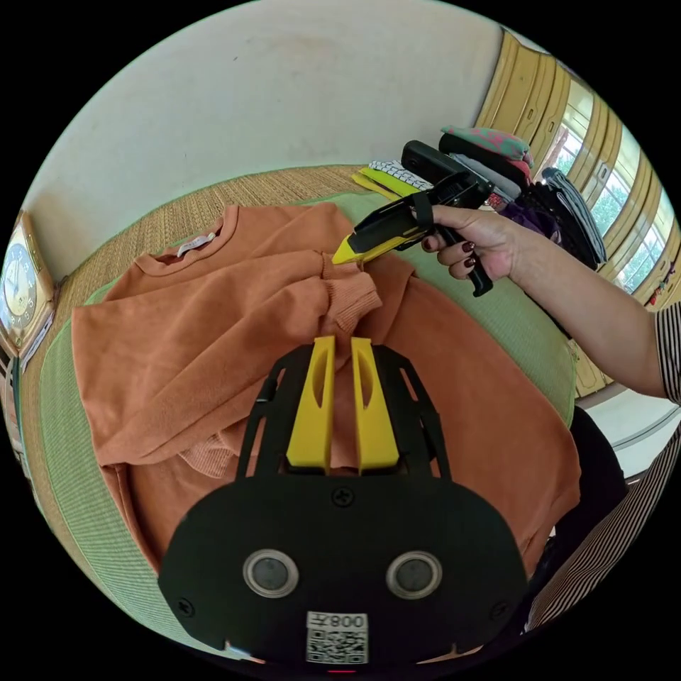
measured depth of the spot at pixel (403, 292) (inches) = 11.1
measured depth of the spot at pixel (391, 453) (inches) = 2.5
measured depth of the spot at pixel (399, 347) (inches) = 9.6
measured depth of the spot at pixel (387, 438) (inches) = 2.7
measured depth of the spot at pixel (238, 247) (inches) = 11.1
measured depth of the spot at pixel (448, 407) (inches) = 8.5
